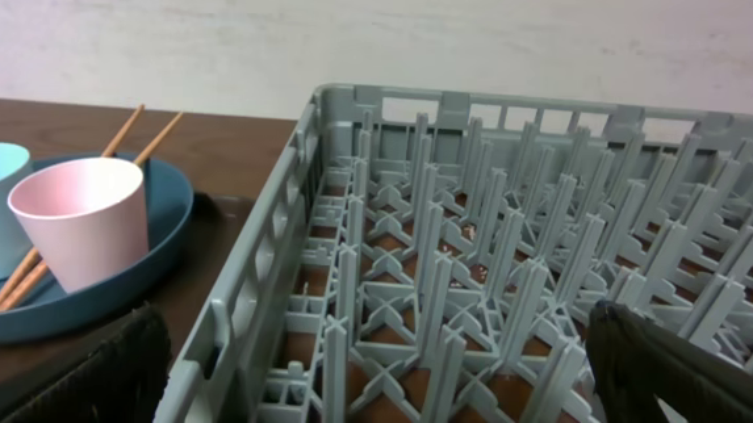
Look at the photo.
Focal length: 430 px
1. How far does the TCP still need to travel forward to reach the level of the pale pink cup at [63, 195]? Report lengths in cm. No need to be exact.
19 centimetres forward.
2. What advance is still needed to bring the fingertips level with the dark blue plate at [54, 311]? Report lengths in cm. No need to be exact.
Roughly 12 centimetres ahead of the tips.
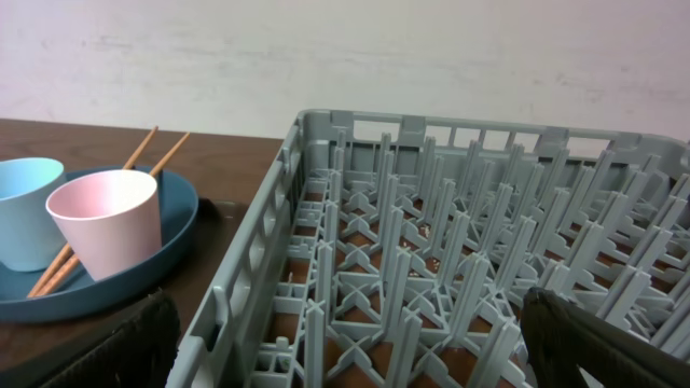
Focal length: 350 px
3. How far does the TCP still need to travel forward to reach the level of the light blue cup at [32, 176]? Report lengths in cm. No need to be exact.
22 centimetres forward.
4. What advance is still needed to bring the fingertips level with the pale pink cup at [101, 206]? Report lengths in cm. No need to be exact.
Roughly 20 centimetres ahead of the tips.
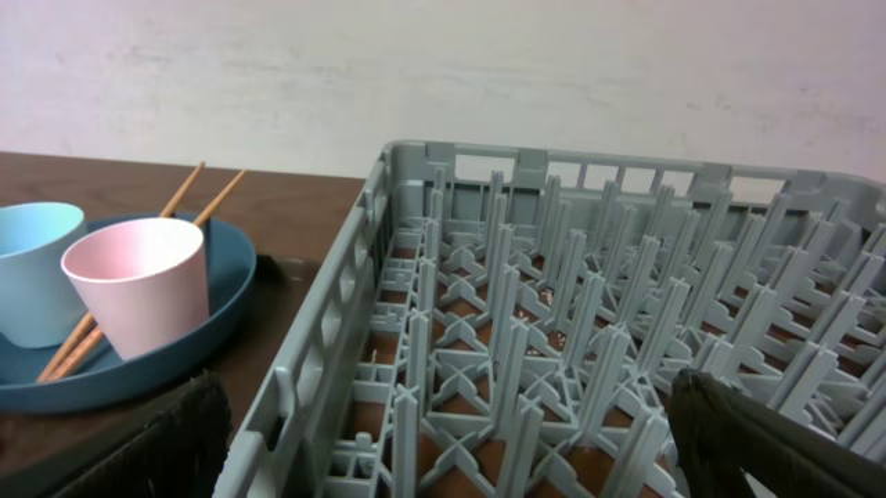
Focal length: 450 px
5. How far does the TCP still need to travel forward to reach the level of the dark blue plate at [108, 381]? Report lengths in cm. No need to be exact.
12 centimetres forward.
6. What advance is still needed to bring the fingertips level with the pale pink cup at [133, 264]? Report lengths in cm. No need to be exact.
Roughly 20 centimetres ahead of the tips.
